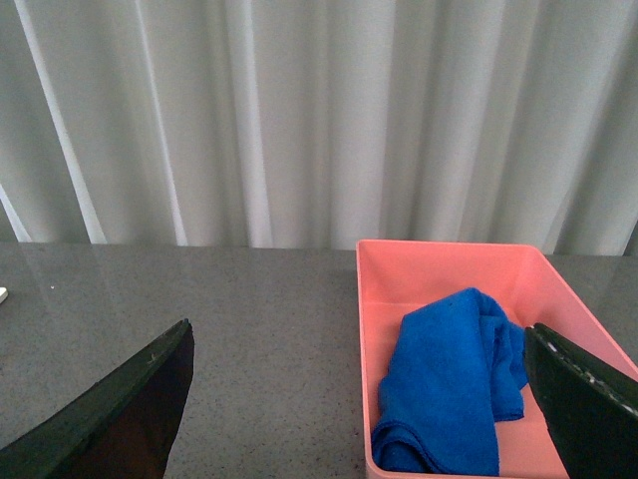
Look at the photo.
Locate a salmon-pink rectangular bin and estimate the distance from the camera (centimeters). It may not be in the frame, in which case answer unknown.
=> <449, 264>, 56.1 centimetres
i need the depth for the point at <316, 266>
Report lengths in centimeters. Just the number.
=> 70.2
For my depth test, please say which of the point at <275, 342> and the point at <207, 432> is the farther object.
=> point at <275, 342>
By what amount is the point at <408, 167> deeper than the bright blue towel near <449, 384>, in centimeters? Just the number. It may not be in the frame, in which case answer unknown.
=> 29.6
